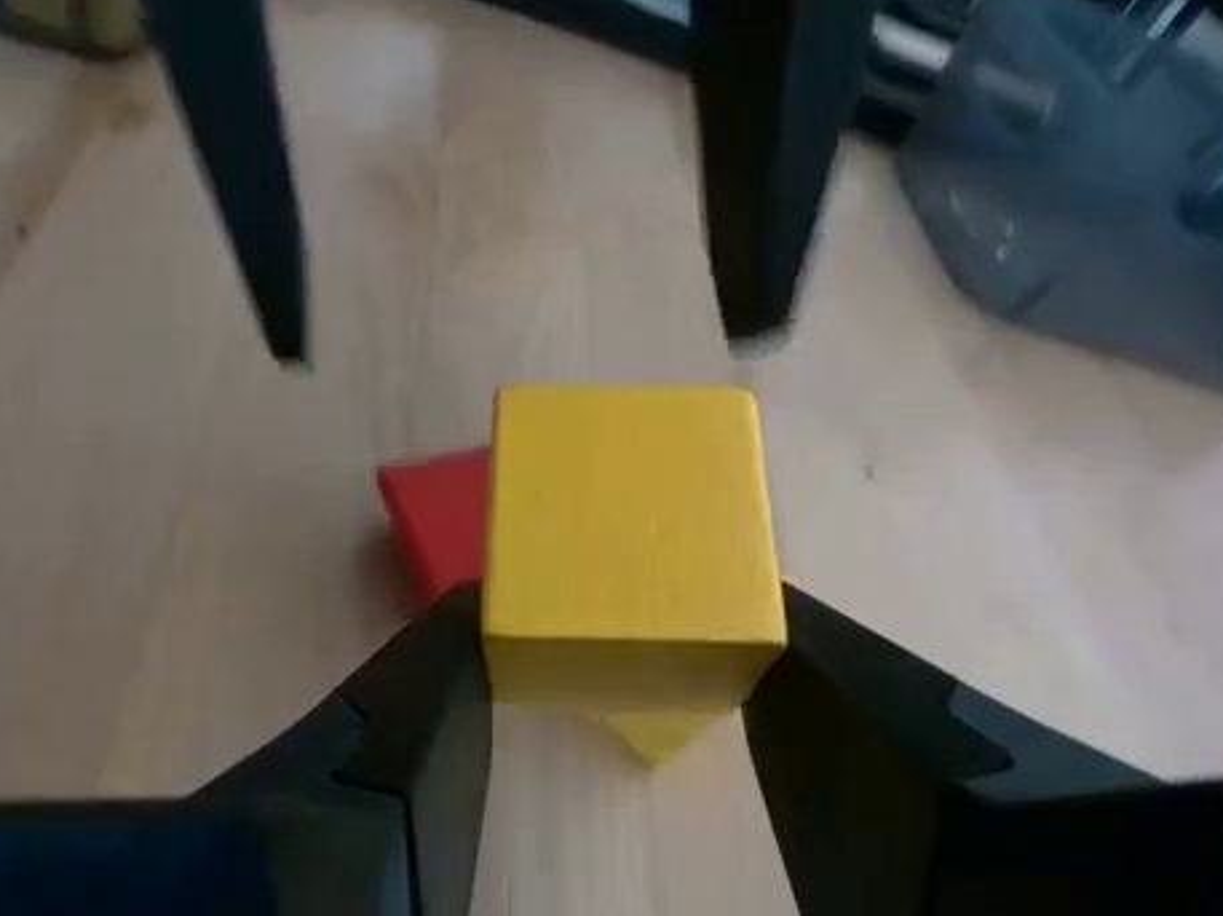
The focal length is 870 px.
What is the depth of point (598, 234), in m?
0.28
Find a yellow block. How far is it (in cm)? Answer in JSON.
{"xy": [635, 628], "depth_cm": 8.3}
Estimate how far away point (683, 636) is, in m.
0.08
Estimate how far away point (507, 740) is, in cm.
16.0
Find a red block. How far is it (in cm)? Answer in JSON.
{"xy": [434, 488], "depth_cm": 16.4}
